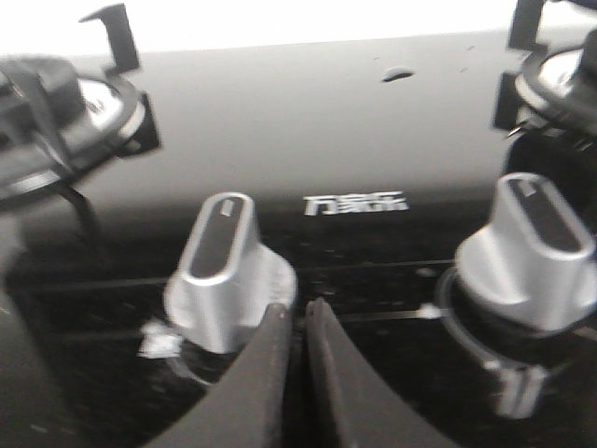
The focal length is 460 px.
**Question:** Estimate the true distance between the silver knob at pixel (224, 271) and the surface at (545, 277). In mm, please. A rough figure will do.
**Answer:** 88 mm.

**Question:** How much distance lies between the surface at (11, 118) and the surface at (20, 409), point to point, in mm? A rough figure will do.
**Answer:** 166 mm.

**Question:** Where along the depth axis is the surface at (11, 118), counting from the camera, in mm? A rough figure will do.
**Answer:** 248 mm.

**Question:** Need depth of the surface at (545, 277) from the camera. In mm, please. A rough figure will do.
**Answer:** 127 mm.

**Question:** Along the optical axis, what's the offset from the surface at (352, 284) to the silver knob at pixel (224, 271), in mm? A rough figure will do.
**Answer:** -51 mm.

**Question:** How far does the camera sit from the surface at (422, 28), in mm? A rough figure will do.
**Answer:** 486 mm.

